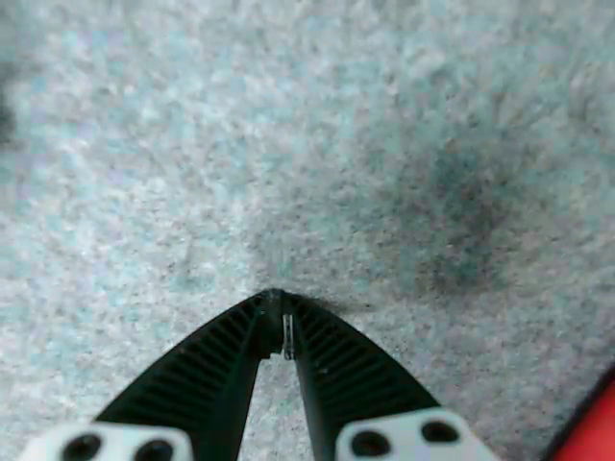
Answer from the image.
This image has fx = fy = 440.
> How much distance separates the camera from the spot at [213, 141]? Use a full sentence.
The distance from the camera to the spot at [213, 141] is 12.4 cm.
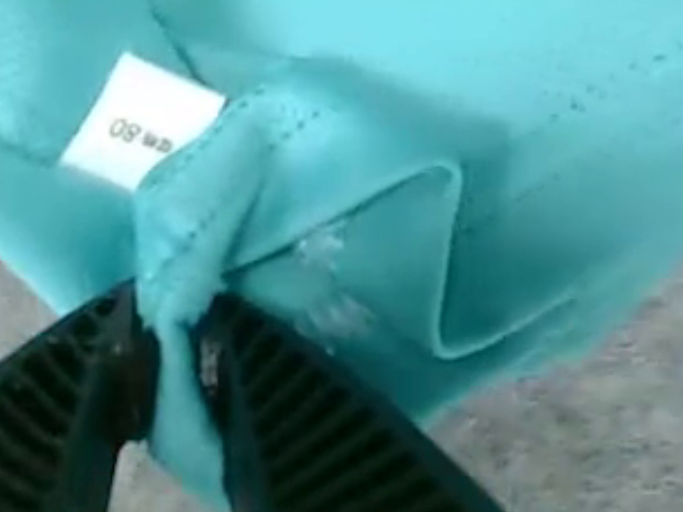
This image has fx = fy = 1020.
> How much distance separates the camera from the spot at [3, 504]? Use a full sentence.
The distance from the camera to the spot at [3, 504] is 9.3 cm.
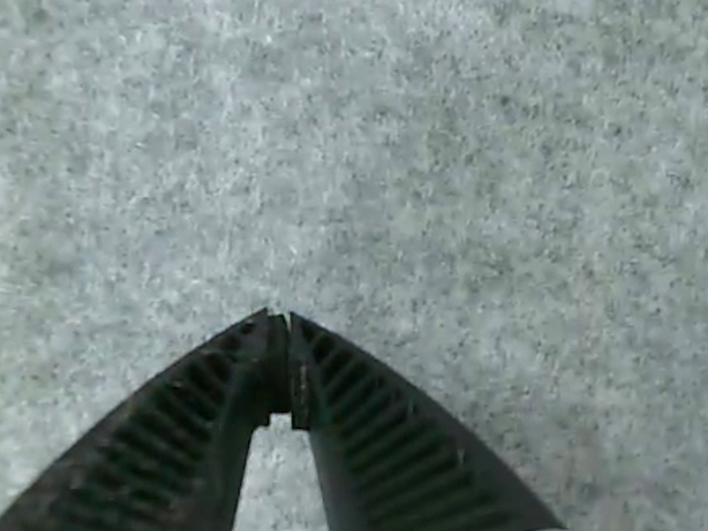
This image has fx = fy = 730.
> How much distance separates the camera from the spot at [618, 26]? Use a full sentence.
The distance from the camera to the spot at [618, 26] is 14.5 cm.
